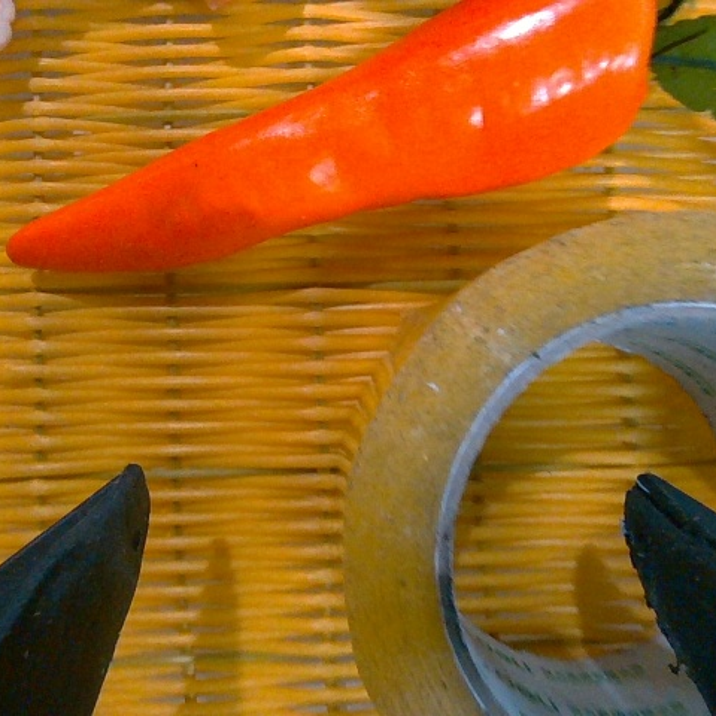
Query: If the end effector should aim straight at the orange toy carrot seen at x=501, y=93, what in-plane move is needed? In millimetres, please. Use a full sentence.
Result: To center the orange toy carrot seen at x=501, y=93 on the tool axis, the gripper moves 24mm right and 58mm up.
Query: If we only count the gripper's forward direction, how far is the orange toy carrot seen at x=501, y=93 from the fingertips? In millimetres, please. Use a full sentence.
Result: For the fingertips to be even with the orange toy carrot seen at x=501, y=93, the arm must advance 45mm.
